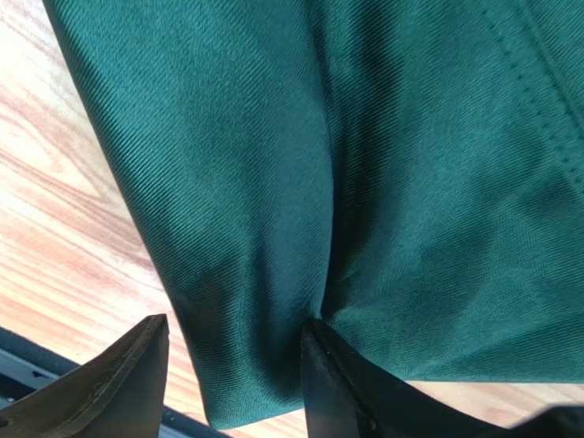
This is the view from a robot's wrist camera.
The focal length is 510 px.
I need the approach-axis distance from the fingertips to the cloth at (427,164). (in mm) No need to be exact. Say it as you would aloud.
Fifteen millimetres.
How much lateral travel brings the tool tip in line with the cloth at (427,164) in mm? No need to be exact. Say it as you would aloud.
Forty-seven millimetres right.
